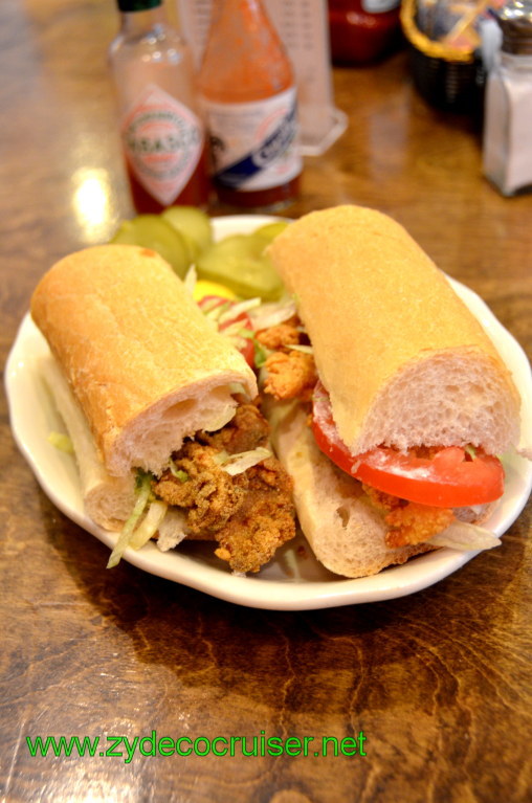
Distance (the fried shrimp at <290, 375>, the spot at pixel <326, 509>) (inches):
2.3
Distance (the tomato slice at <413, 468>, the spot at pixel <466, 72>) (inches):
14.5
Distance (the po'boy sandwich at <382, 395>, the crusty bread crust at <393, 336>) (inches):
0.9
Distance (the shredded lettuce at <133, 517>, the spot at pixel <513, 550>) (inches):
5.4
